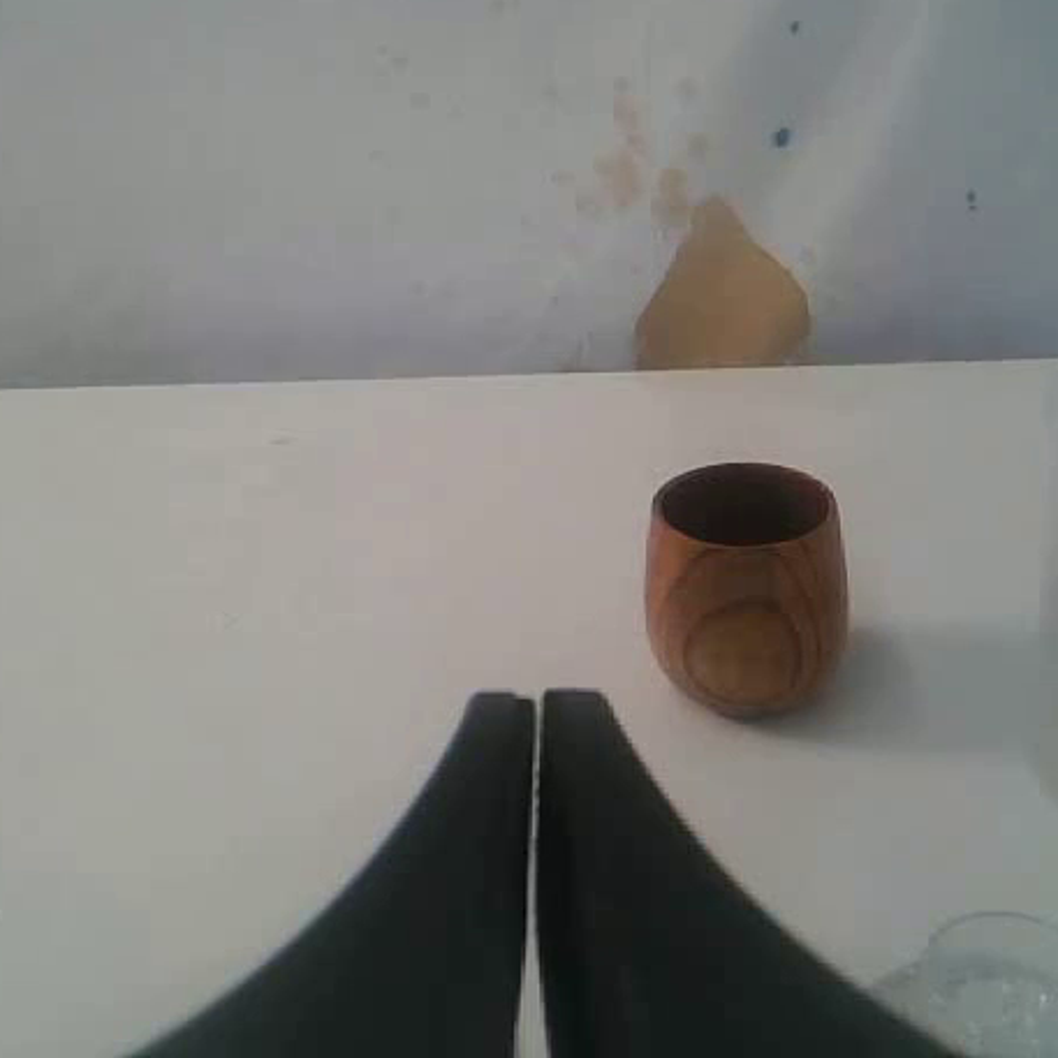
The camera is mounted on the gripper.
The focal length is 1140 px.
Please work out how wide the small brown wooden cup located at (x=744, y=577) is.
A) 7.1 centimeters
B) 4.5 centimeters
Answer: A) 7.1 centimeters
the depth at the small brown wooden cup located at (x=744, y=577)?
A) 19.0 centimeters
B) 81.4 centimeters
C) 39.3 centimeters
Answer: C) 39.3 centimeters
